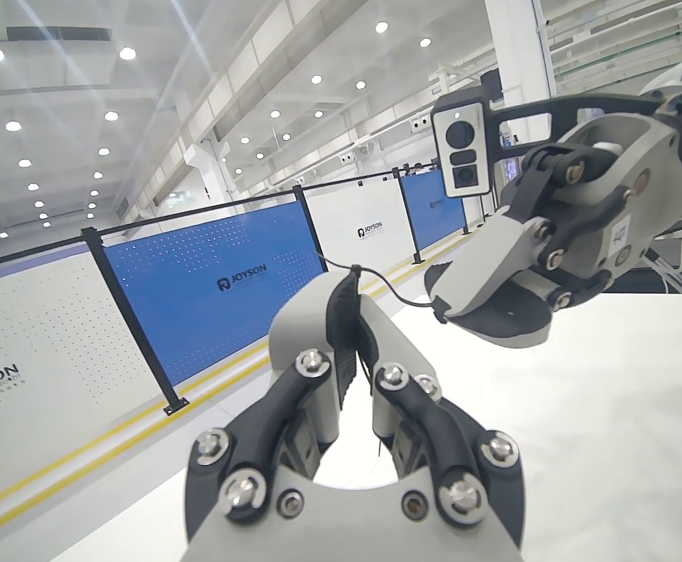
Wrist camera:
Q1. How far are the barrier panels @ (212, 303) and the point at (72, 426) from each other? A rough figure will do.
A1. Around 1.0 m.

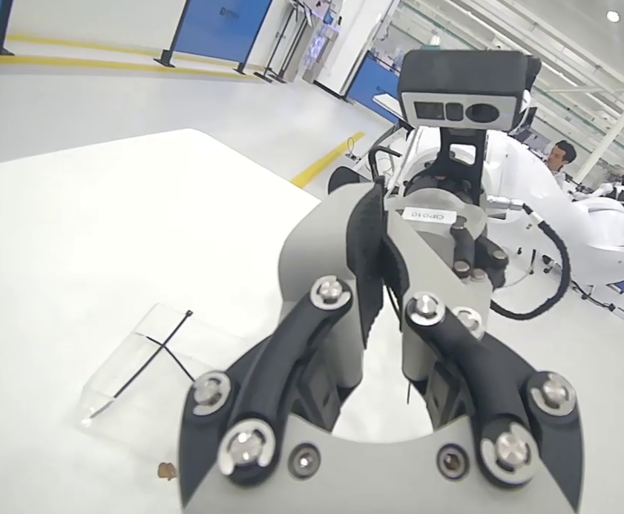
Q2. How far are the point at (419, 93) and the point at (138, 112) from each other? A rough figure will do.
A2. Around 2.4 m.

